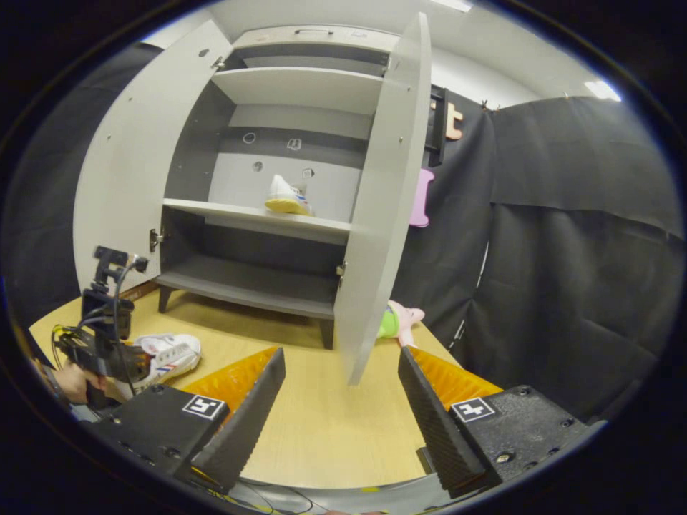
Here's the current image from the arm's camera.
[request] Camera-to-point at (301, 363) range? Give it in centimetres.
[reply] roughly 42.9 centimetres
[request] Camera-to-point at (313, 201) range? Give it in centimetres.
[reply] roughly 69.9 centimetres
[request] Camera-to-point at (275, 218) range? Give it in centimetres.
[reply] roughly 45.2 centimetres
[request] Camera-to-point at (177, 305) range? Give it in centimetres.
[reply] roughly 51.4 centimetres
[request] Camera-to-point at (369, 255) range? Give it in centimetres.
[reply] roughly 28.1 centimetres
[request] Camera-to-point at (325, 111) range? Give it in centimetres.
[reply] roughly 62.8 centimetres
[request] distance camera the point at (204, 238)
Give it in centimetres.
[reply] roughly 67.2 centimetres
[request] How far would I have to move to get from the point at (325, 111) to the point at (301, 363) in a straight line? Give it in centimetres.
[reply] roughly 83.9 centimetres
